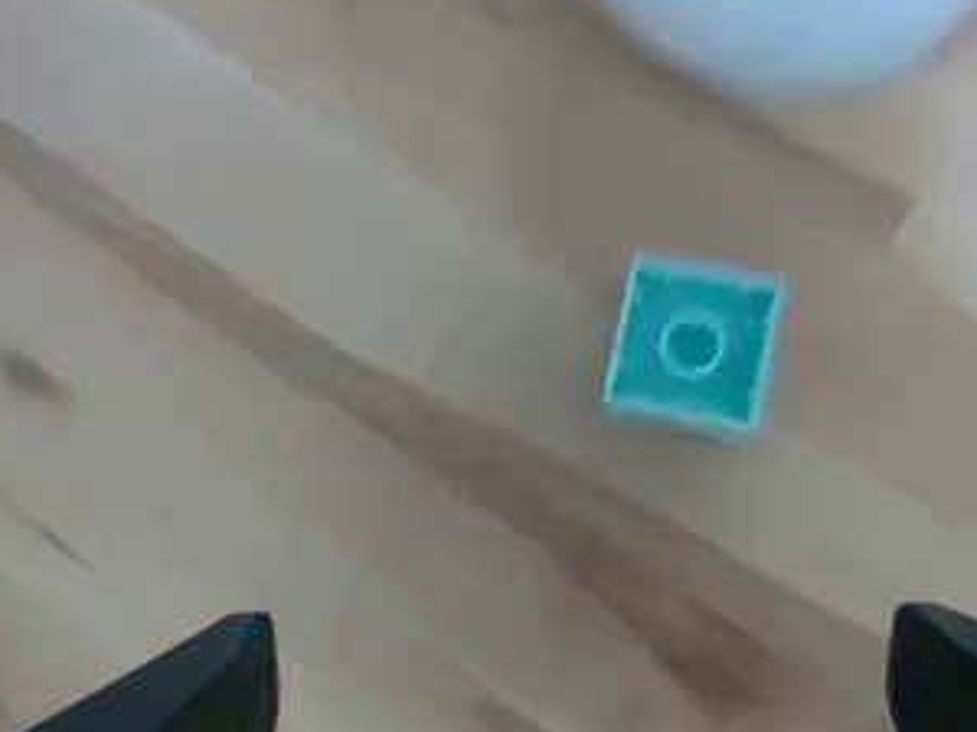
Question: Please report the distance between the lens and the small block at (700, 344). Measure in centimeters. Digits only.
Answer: 22.4

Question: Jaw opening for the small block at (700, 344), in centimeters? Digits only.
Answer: 3.2

